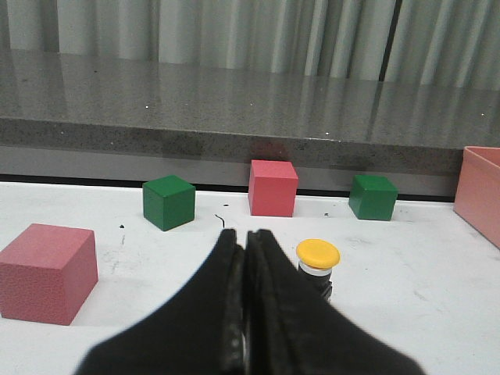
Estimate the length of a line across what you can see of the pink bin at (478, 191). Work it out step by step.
Real span: about 12.1 cm
Edge pixels: (477, 147), (477, 229)
Apparent span = 229 - 147 = 82 px
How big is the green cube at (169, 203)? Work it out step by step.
Real span: about 6.9 cm
Edge pixels: (168, 176), (170, 228)
Apparent span = sqrt((170 - 168)^2 + (228 - 176)^2) = 52 px
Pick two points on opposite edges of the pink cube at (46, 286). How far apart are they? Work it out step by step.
Real span: about 8.3 cm
Edge pixels: (42, 322), (53, 226)
Apparent span = sqrt((53 - 42)^2 + (322 - 226)^2) = 97 px
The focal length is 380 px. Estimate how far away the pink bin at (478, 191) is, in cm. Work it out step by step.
Distance from the camera = focal length * real span / apparent span = 380 * 12.1 / 82 = 56.1 cm
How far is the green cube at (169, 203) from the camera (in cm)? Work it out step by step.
Distance from the camera = focal length * real span / apparent span = 380 * 6.9 / 52 = 50.4 cm
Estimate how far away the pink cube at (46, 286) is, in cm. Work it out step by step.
Distance from the camera = focal length * real span / apparent span = 380 * 8.3 / 97 = 32.5 cm
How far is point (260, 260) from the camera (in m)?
0.100
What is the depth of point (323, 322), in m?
0.072
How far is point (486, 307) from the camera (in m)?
0.399
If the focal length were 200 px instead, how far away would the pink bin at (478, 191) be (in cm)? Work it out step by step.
Distance from the camera = focal length * real span / apparent span = 200 * 12.1 / 82 = 29.5 cm
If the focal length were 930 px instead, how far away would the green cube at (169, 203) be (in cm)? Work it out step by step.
Distance from the camera = focal length * real span / apparent span = 930 * 6.9 / 52 = 123.4 cm
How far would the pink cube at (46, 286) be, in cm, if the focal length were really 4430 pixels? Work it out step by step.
Distance from the camera = focal length * real span / apparent span = 4430 * 8.3 / 97 = 379.1 cm
